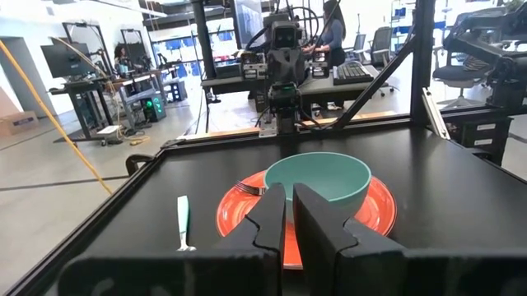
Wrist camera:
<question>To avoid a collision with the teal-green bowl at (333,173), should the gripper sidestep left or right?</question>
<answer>left</answer>
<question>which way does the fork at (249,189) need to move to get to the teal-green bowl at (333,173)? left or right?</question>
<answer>right</answer>
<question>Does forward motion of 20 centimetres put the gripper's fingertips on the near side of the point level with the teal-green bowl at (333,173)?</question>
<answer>yes</answer>
